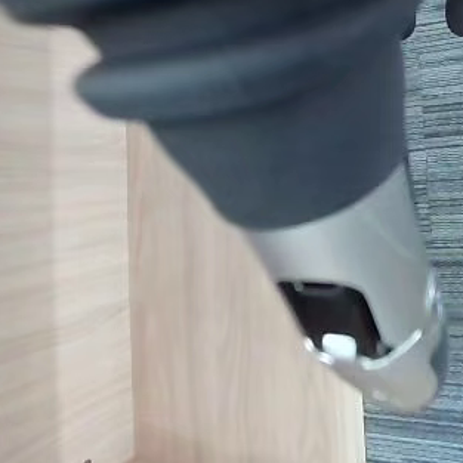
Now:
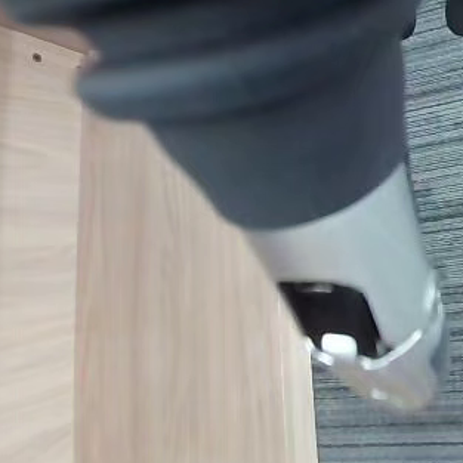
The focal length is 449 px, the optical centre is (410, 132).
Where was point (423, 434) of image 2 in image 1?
[461, 328]
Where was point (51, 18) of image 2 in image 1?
on the gripper
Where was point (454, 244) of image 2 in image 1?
out of view
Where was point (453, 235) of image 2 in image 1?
out of view
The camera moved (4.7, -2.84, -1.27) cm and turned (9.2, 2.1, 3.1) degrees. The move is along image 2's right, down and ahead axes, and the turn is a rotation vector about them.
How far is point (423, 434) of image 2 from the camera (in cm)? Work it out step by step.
Match in image 1: (461, 328)
Lens distortion: small
With the camera's turn undone = (461, 328) rotated by (-9.2, -2.1, -3.1) degrees = (462, 417)
Shift in x = 462 - 423 = 39 px
Pixels from centre = 462 - 410 = 52 px
Depth = (focal length · move right - pixels from centre · move ahead) / shift = (449 · 4.7 - 52 · (-1.27)) / 39 = (2110.3 - (-66.04)) / 39 = 2176.34 / 39 = 55.8 cm
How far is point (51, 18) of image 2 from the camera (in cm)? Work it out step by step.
Match in image 1: it moves with the camera, so can't triangulate
Estimated depth ≈ 5.4 cm
